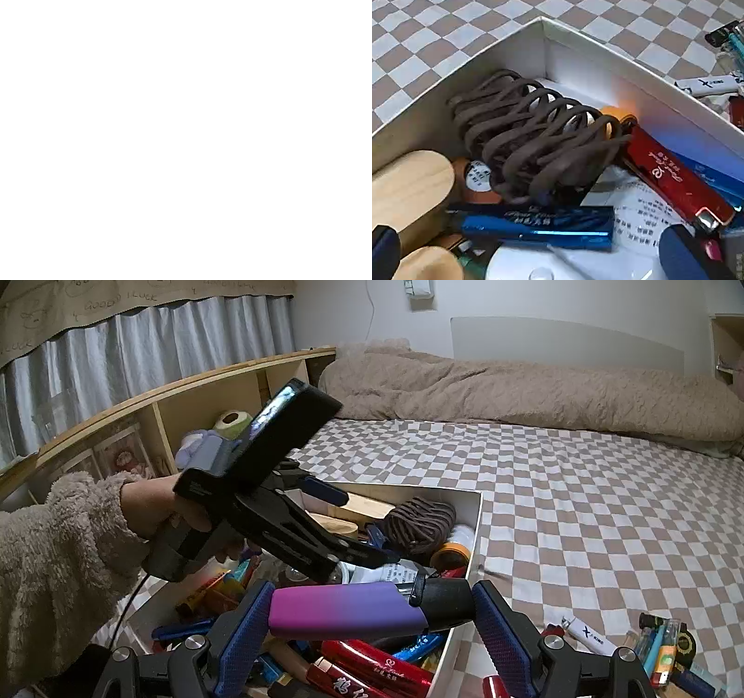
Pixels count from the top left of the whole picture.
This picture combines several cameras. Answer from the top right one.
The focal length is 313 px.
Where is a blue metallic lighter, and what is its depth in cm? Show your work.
Location: (535, 227)
Edge pixels: (531, 245), (532, 207)
Span in pixels = sqrt((532 - 531)^2 + (245 - 207)^2) = 38 px
Physical span: about 1.7 cm
Distance = focal length * physical span / span in pixels = 313 * 1.7 / 38 = 14.0 cm
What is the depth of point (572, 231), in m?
0.126
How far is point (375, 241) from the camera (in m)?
0.093
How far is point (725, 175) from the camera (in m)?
0.150
